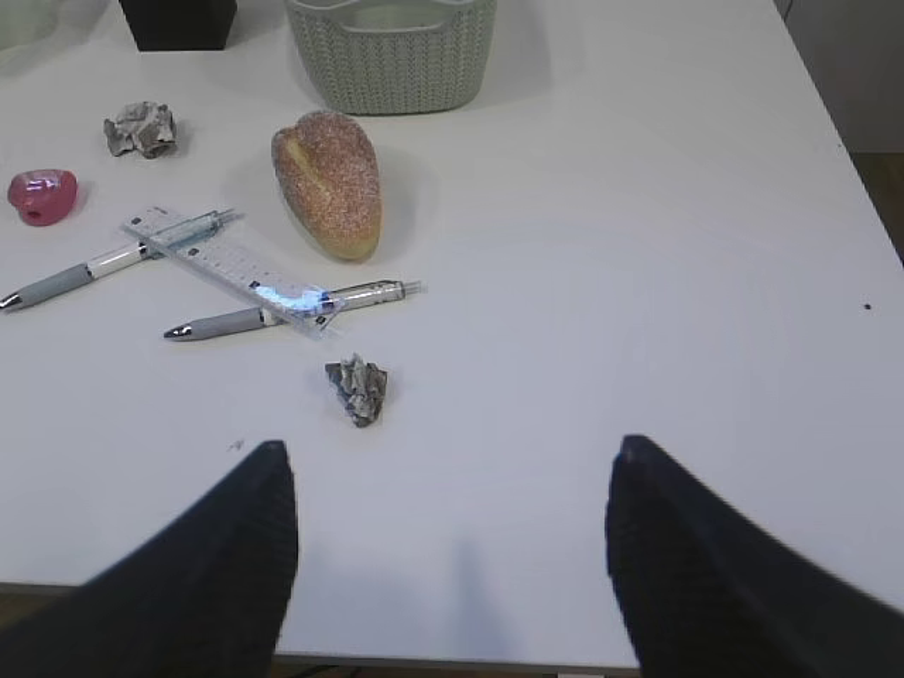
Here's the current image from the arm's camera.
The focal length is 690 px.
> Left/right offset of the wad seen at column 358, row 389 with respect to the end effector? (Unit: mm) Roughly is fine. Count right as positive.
-43
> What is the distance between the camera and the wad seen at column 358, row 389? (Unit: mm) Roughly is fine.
359
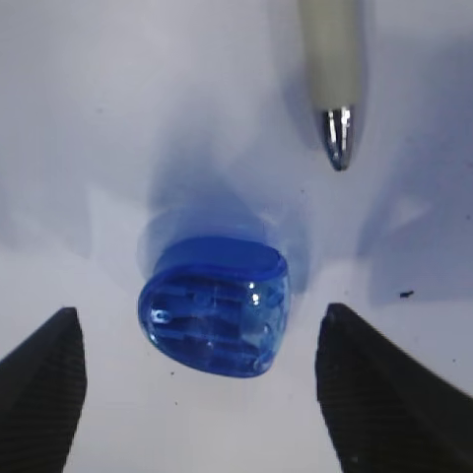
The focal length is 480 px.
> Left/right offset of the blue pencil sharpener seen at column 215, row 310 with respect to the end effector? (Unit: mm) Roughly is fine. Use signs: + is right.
5
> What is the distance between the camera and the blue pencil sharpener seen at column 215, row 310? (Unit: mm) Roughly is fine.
126
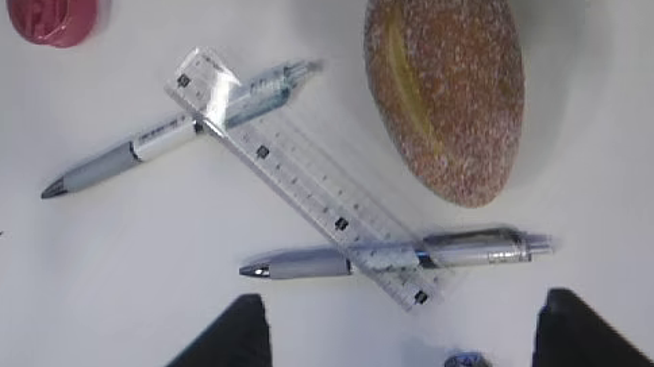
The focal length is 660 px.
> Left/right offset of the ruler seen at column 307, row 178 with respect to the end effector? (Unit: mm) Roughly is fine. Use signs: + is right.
-39
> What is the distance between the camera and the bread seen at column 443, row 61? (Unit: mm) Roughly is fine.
248
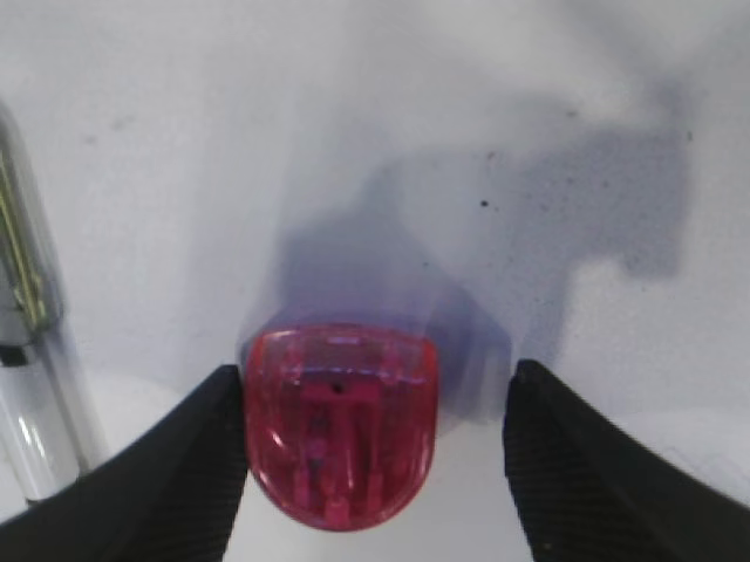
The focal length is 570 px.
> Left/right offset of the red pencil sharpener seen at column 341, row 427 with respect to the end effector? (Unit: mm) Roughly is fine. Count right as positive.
-6
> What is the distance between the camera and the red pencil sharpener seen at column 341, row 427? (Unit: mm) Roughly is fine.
109
